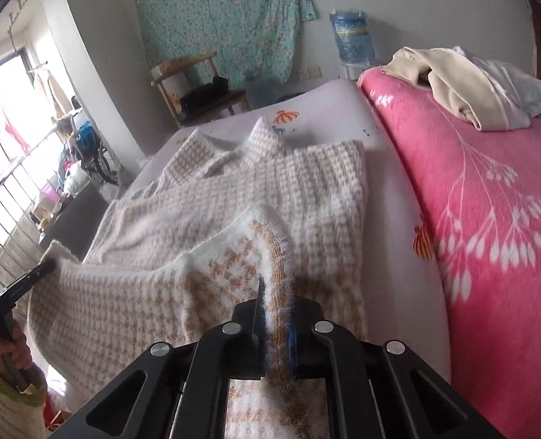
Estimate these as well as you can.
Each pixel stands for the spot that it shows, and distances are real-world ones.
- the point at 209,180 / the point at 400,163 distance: 0.263 m
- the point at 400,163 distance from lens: 0.268 m
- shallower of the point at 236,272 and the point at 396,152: The point at 236,272
